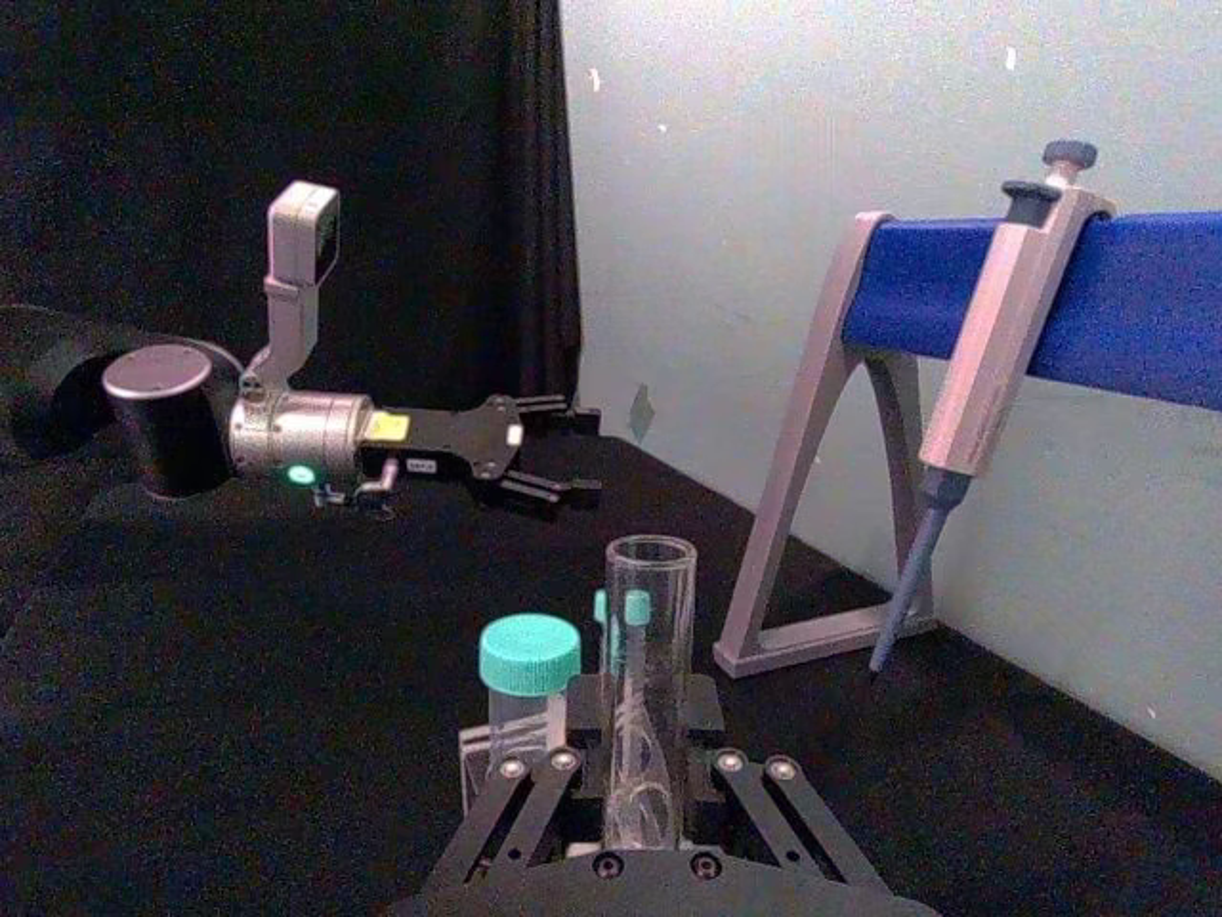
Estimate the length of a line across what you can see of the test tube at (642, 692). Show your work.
Actual span ≈ 1.3 cm
Opposite edges: (612, 691), (683, 694)
Apparent span = √((683 - 612)² + (694 - 691)²) = 71 px
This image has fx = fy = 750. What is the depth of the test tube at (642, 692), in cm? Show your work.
Distance from the camera = focal length · actual span / apparent span = 750 · 1.3 / 71 = 13.7 cm
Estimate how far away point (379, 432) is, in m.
0.46
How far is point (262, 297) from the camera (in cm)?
92.1
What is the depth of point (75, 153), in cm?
79.7
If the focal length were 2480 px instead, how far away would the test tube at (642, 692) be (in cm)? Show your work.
Distance from the camera = focal length · actual span / apparent span = 2480 · 1.3 / 71 = 45.4 cm
